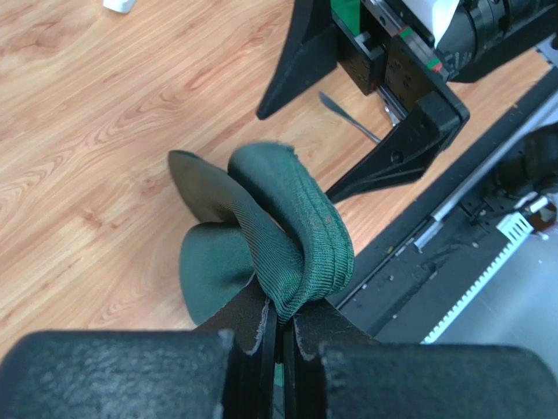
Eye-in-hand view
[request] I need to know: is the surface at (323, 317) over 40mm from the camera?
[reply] Yes.
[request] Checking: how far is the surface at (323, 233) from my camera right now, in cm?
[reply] 10.4cm.
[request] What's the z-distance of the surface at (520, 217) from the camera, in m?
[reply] 0.604m.
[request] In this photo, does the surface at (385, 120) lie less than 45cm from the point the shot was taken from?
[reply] No.
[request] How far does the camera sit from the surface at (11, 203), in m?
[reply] 0.511m.
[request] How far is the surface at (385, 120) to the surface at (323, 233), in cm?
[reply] 55.6cm.
